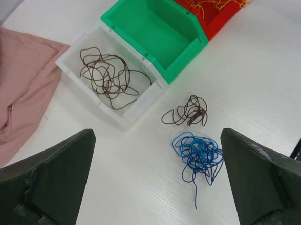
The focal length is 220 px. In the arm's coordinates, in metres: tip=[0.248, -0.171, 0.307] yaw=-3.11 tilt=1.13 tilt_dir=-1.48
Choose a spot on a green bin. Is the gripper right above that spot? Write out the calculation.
Green bin: at (154, 26)
Where the gripper would land: (176, 149)
Offset right in the picture ≈ -0.042 m
Offset up in the picture ≈ 0.269 m
Picture right, in the arm's axes = (cos(yaw), sin(yaw)) = (cos(-3.11), sin(-3.11)) = (-1.000, -0.032)
Picture up, in the arm's axes = (-sin(yaw), cos(yaw)) = (0.032, -1.000)
Move = offset right × picture right + offset up × picture up = -0.042 × (-1.000, -0.032) + 0.269 × (0.032, -1.000) = (0.051, -0.268) m
Target = tip + move = (0.248, -0.171) + (0.051, -0.268) = (0.299, -0.439) m
Length of the move = √(0.051² + (-0.268)²) = 0.273 m
Lined up (within 0.02 m)? 0.273 ≥ 0.02, so no
